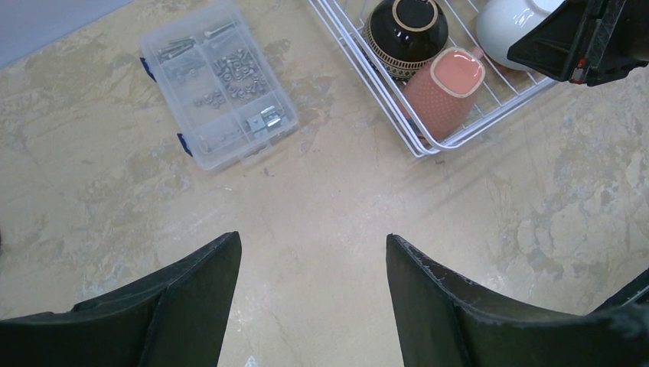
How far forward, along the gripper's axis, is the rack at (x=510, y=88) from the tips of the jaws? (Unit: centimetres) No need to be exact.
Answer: 33 centimetres
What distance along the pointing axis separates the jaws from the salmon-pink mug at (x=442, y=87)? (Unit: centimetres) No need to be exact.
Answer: 20 centimetres
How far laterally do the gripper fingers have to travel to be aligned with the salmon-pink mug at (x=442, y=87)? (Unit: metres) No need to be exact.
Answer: 0.12 metres to the right
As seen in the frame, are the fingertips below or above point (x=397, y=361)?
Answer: above
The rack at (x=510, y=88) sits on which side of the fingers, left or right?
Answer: right
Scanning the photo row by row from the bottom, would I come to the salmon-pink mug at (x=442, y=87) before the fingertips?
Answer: no
